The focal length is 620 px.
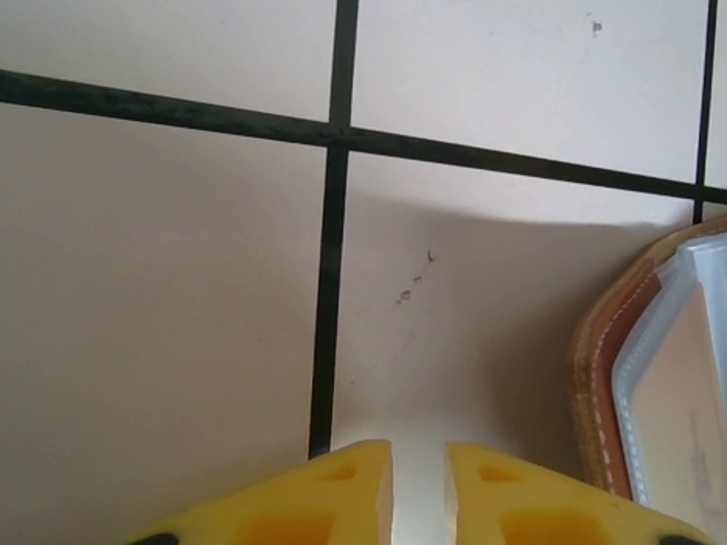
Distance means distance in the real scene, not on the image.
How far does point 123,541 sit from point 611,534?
0.065 meters

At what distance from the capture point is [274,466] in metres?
0.099

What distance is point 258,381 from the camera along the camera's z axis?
0.096 m

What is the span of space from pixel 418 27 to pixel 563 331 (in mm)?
68

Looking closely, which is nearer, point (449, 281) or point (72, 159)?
point (72, 159)

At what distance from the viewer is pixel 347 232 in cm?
10.1

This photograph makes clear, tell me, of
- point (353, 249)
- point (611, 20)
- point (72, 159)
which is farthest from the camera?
point (611, 20)

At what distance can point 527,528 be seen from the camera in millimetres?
71

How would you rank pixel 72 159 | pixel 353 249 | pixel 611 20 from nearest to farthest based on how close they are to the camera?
pixel 72 159 < pixel 353 249 < pixel 611 20

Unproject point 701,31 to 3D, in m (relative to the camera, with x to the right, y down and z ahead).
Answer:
(0.083, -0.059, 0.141)

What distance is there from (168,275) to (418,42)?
0.057 metres

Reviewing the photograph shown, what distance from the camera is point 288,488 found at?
0.076m

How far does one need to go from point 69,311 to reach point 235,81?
39mm

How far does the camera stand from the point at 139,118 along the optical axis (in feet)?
0.279

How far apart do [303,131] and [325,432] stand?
49 mm

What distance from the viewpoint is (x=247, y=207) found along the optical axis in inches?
3.66

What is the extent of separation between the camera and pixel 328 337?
10.1cm

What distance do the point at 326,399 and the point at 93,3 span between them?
0.218 ft

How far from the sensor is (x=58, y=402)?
0.275 feet

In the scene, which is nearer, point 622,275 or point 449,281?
point 449,281

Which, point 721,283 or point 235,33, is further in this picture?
point 721,283

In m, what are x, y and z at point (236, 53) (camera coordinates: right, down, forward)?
(-0.018, -0.032, 0.090)

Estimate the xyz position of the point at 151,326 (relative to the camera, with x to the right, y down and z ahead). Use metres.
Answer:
(-0.029, 0.007, 0.088)
